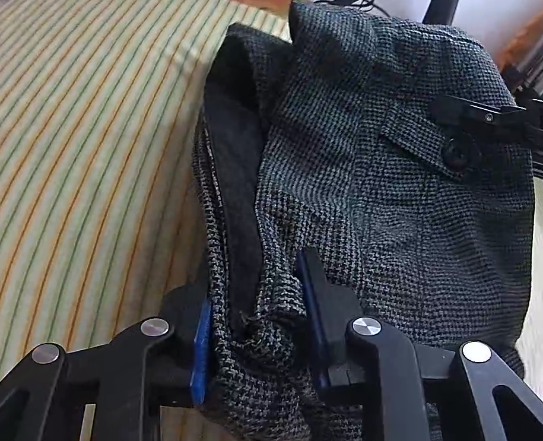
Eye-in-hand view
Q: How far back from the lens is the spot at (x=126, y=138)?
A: 0.183 metres
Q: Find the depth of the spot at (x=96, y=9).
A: 0.221 metres
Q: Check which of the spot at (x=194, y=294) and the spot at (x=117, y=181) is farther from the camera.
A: the spot at (x=117, y=181)
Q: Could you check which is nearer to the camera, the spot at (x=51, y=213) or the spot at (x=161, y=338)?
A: the spot at (x=161, y=338)
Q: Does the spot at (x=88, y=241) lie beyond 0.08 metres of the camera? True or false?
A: true
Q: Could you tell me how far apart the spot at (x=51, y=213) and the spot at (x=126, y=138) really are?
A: 0.060 metres
